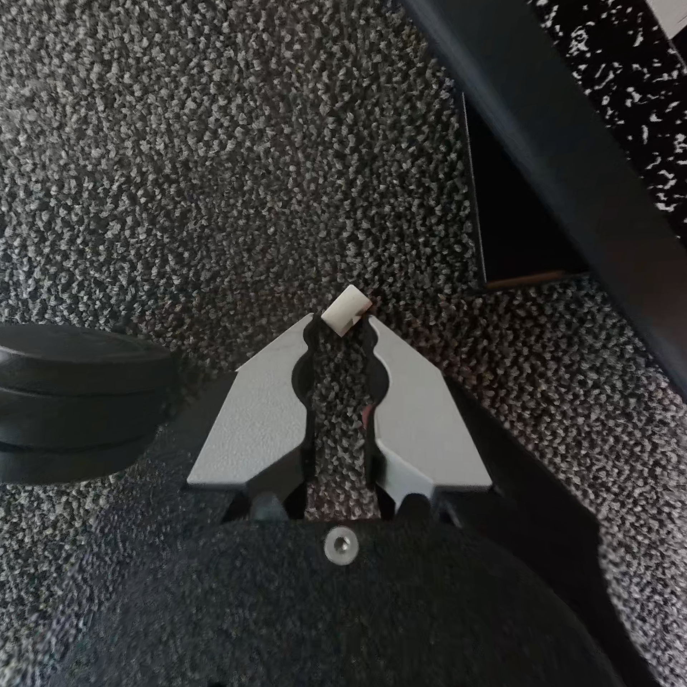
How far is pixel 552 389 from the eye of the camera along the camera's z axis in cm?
16.4

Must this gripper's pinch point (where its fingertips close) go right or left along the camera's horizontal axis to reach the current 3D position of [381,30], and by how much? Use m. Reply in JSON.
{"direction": "right", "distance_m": 0.019}

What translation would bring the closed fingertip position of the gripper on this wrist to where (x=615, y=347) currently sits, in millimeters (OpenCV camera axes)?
(155, 17, 11)

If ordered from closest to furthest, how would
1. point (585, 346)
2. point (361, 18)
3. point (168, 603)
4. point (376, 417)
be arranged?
point (168, 603)
point (376, 417)
point (361, 18)
point (585, 346)

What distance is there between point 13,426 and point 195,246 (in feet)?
0.321

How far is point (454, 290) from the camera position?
6.13 inches

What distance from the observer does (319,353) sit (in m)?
0.155

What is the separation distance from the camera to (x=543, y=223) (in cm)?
12.3

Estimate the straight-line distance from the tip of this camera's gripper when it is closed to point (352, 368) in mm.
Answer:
28

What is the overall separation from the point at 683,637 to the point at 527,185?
0.985 ft

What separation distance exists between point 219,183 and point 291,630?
0.168 m

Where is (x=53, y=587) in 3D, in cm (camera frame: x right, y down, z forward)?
(-15.8, 13.3, 15.7)

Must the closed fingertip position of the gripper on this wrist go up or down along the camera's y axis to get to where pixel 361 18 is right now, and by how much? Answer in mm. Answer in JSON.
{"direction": "up", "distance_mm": 143}

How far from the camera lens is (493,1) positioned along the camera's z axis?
0.094 m

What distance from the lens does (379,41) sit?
0.464ft

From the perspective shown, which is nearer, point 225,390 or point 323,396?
point 225,390

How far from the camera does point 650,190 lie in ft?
0.335

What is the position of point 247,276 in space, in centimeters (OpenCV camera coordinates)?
(-5.0, -3.4, 14.9)

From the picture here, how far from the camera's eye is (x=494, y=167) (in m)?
0.119

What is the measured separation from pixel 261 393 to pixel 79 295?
0.420ft

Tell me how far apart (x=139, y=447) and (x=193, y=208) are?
0.115 metres

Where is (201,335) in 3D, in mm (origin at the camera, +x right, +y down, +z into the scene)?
(-74, -4, 150)

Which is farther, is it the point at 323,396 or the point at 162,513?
the point at 323,396

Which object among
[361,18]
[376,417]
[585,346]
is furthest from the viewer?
[585,346]

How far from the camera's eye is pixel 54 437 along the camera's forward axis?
100 millimetres

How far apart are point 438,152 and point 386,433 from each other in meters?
0.147

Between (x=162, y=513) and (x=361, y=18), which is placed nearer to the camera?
(x=162, y=513)
